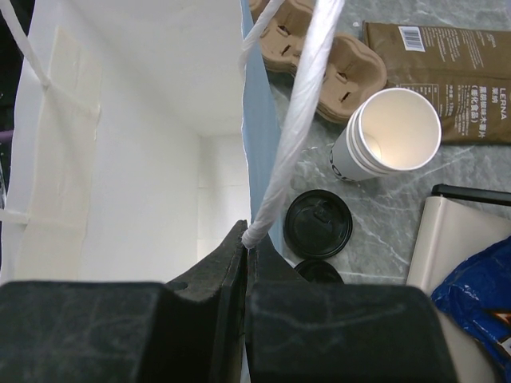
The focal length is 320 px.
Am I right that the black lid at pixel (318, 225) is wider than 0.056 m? Yes
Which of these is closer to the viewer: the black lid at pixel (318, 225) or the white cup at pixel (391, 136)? The white cup
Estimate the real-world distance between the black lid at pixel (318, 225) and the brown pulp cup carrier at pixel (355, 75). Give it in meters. 0.217 m
